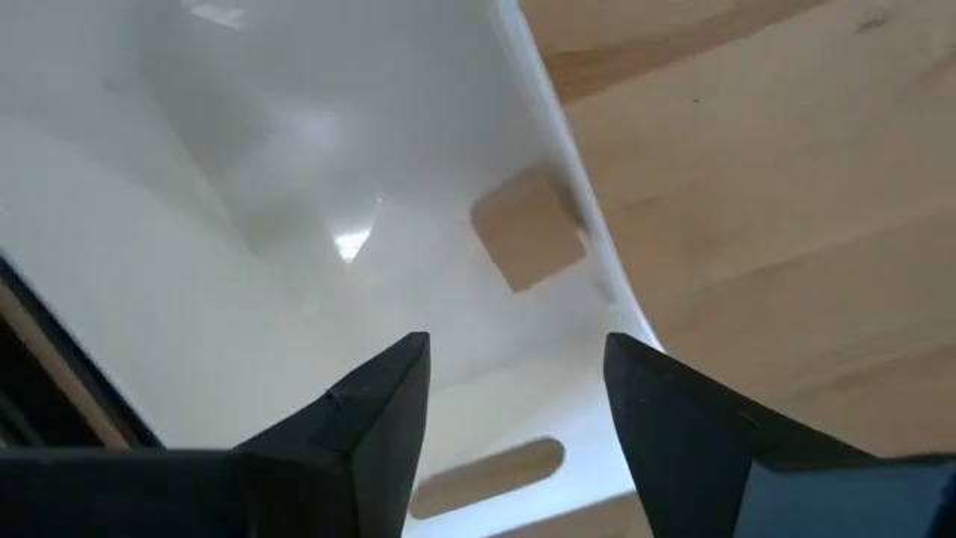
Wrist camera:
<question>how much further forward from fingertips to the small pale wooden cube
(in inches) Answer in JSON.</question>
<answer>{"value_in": 2.6}</answer>
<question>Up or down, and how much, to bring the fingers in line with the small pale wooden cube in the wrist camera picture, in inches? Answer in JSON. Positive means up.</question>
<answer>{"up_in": 0.7}</answer>
